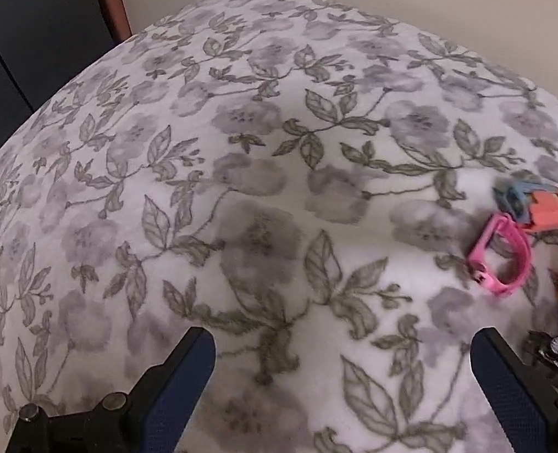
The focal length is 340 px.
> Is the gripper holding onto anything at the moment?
No, its fingers are apart with nothing between them but the cloth in view.
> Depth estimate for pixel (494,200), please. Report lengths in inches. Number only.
9.6
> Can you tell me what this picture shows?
Two dark gripper fingers reach over a pale cloth with a grey flower and leaf print, with a few small colourful objects, including a pink ring-shaped one, at the right.
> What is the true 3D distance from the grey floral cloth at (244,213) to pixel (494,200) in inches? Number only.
8.2
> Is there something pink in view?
Yes, there is a pink ring-shaped object on the right.
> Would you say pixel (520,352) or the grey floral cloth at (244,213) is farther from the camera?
grey floral cloth at (244,213)
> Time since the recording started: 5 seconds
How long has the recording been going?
5 seconds
